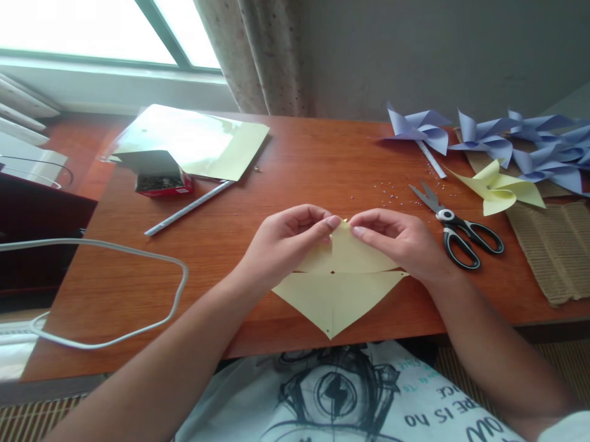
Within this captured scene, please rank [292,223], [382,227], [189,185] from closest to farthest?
[292,223] → [382,227] → [189,185]

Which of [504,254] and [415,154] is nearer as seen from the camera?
[504,254]

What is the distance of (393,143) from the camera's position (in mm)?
338

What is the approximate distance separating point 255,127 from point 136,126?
0.573 feet

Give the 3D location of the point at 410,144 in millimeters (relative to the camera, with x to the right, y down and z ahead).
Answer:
(225, -201, 337)

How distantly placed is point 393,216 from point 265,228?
134 millimetres

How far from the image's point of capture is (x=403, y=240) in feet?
0.579

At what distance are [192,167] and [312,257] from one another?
25.2 centimetres

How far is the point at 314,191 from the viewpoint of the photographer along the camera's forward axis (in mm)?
313

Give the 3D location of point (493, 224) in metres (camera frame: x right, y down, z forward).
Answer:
(0.338, 0.008, 0.265)

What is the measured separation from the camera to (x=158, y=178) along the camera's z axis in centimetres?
32.4

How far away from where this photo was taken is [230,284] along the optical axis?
19.1 centimetres

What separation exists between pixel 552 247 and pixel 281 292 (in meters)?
0.448

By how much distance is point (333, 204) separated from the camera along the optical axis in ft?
0.994

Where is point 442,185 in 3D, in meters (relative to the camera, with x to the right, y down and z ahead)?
(0.266, -0.085, 0.301)

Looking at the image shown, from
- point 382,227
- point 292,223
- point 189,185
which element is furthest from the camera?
point 189,185

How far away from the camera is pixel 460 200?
288mm

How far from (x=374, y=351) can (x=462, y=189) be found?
0.385 metres

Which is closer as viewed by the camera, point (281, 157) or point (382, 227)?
point (382, 227)

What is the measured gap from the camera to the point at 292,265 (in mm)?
186

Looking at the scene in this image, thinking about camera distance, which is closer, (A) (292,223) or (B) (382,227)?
(A) (292,223)

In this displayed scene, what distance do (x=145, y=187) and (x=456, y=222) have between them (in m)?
0.460

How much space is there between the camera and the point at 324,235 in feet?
0.641
